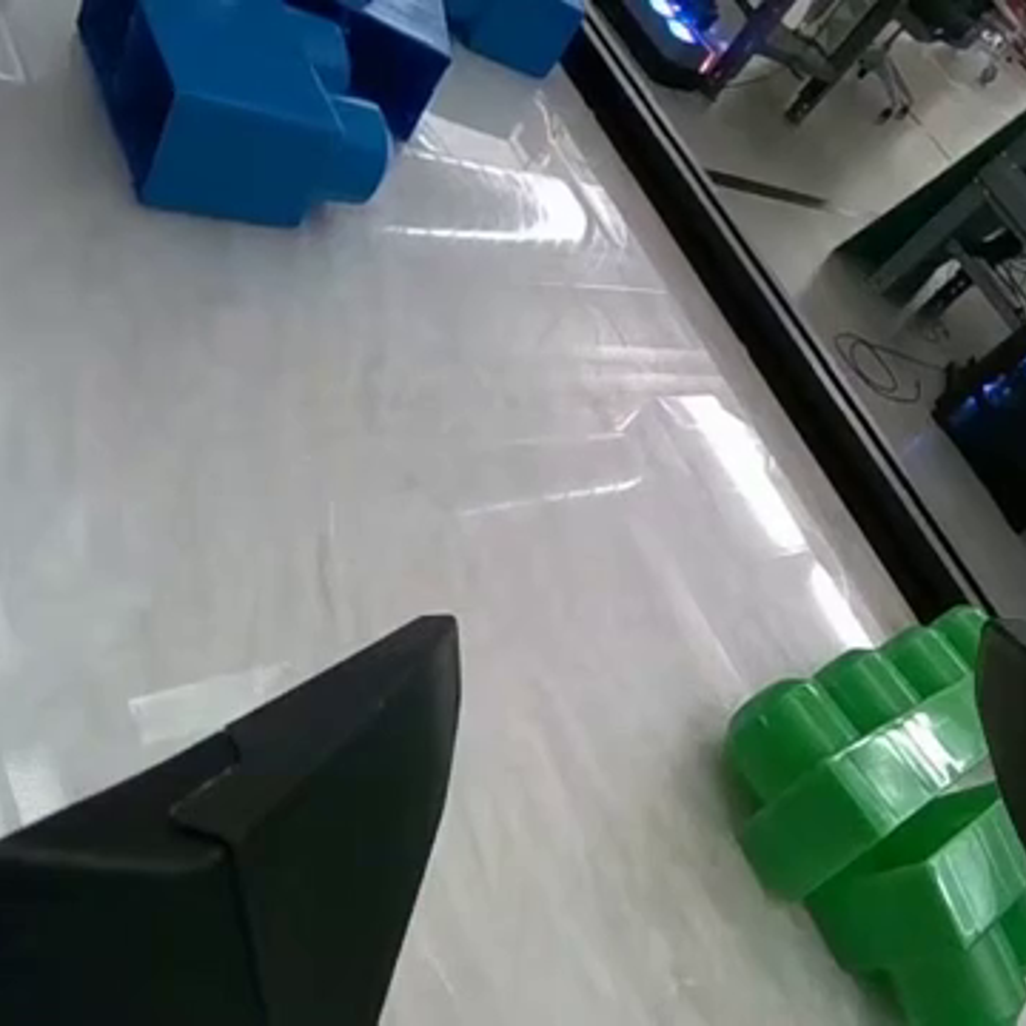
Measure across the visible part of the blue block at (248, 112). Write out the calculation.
Actual size ≈ 6.2 cm
Endpoints: (109, 112), (377, 112)
Size in the image = 377 - 109 = 268 px
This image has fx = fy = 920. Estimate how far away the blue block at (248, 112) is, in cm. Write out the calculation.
Depth = focal length * actual size / size in the image = 920 * 6.2 / 268 = 21.3 cm
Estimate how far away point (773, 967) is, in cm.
19.4
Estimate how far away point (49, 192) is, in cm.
19.8
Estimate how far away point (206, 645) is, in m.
0.162
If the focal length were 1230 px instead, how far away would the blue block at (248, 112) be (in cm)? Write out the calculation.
Depth = focal length * actual size / size in the image = 1230 * 6.2 / 268 = 28.5 cm
